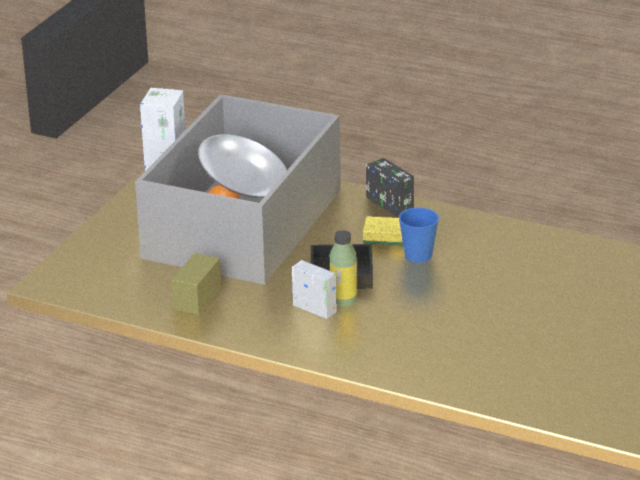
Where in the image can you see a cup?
[418, 233]

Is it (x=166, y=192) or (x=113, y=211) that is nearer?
(x=166, y=192)

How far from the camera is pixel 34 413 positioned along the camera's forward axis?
4.694 metres

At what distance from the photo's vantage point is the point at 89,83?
5.918 m

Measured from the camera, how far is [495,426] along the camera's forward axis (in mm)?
3478

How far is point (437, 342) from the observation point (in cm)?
367.1

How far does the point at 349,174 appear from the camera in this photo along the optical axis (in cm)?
561.5

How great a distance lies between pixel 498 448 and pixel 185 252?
1030 mm

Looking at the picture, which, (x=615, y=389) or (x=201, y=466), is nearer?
(x=615, y=389)

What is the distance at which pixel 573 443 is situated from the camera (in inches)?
134.76

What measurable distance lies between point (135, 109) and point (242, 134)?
1853 millimetres

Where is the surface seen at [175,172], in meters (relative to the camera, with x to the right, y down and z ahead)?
(-0.281, -0.131, 3.986)

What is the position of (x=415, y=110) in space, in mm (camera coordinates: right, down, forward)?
(276, -374, 5928)

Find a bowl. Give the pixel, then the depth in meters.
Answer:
(241, 165), 4.025 meters

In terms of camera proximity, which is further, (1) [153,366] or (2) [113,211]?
(1) [153,366]

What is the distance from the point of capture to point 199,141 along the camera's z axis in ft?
13.342

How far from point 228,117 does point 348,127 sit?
5.634 ft

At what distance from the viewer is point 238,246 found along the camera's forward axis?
3.825 metres

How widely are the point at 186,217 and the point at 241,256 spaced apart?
12.6 centimetres
